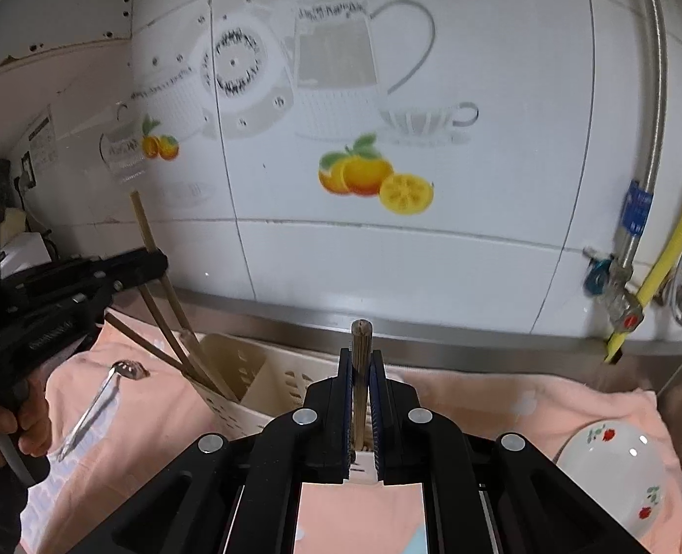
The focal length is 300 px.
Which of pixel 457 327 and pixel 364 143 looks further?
pixel 457 327

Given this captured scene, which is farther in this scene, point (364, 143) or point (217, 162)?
point (217, 162)

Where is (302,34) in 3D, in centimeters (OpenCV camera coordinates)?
(-3.4, -19.6, 18.5)

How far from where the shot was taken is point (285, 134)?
0.24 meters

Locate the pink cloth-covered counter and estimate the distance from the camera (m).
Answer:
(480, 391), 0.305 m

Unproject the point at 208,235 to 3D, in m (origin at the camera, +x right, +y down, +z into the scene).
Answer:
(-0.157, -0.050, 0.330)

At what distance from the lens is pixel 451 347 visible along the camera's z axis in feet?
0.97

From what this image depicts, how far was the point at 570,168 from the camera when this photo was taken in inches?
7.31

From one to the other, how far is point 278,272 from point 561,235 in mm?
294

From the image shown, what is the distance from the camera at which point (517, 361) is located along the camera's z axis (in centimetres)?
28.4

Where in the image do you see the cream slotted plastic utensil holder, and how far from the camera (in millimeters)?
[254, 381], 268 millimeters

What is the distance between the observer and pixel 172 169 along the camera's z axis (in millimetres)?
290

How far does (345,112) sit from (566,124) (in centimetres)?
18.2

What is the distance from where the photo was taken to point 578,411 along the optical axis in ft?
0.86

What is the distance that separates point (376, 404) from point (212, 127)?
0.28m

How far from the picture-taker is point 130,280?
0.15 metres

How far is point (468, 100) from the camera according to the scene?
187 millimetres

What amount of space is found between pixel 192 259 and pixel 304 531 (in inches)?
13.70

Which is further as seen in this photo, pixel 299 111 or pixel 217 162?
pixel 217 162
